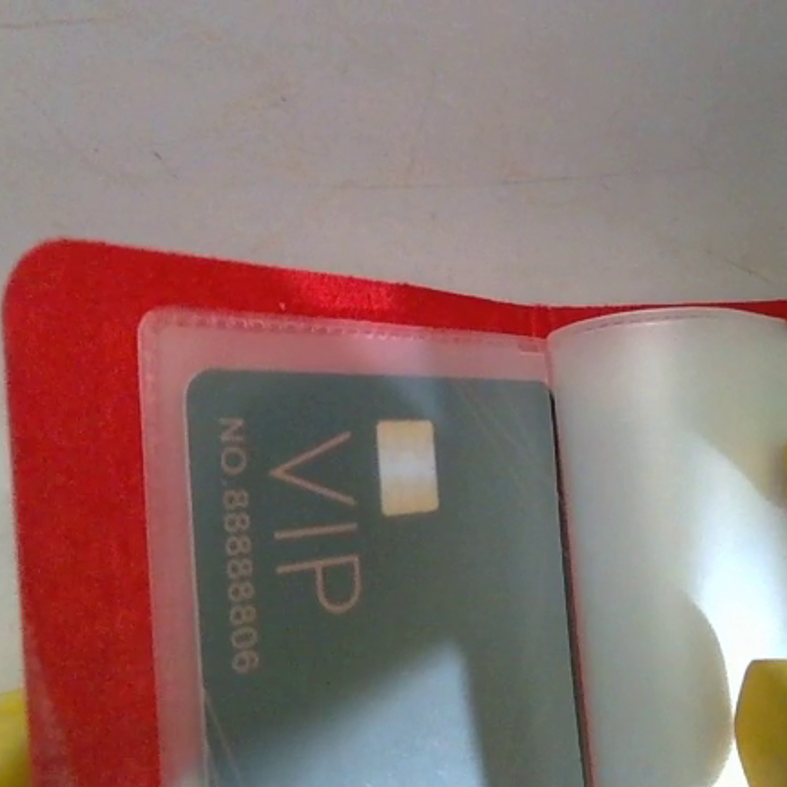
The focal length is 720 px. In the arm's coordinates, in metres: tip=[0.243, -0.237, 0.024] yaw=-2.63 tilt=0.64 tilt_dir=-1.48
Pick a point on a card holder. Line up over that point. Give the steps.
Card holder: pixel (77, 544)
Where the gripper would land: (437, 699)
Gap right in the image ≈ -0.041 m
Gap up in the image ≈ 0.022 m
Image right, in the arm's axes = (cos(yaw), sin(yaw)) = (cos(-2.63), sin(-2.63)) = (-0.872, -0.490)
Image up, in the arm's axes = (-sin(yaw), cos(yaw)) = (0.490, -0.872)
Move = gap right · image right + gap up · image up = -0.041 · (-0.872, -0.490) + 0.022 · (0.490, -0.872) = (0.047, 0.001) m
Goal = tip + move = (0.243, -0.237) + (0.047, 0.001) = (0.290, -0.236) m
Length of the move = √(0.047² + 0.001²) = 0.047 m
Lined up before the move (within 0.02 m)? 0.047 ≥ 0.02, so no
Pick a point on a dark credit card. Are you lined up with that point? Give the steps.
Dark credit card: pixel (370, 617)
Where the gripper would land: (437, 699)
Gap right in the image ≈ -0.011 m
Gap up in the image ≈ 0.013 m
Image right, in the arm's axes = (cos(yaw), sin(yaw)) = (cos(-2.63), sin(-2.63)) = (-0.872, -0.490)
Image up, in the arm's axes = (-sin(yaw), cos(yaw)) = (0.490, -0.872)
Move = gap right · image right + gap up · image up = -0.011 · (-0.872, -0.490) + 0.013 · (0.490, -0.872) = (0.016, -0.006) m
Goal = tip + move = (0.243, -0.237) + (0.016, -0.006) = (0.259, -0.243) m
Length of the move = √(0.016² + (-0.006)²) = 0.017 m
Lined up (within 0.02 m)? 0.017 < 0.02, so yes
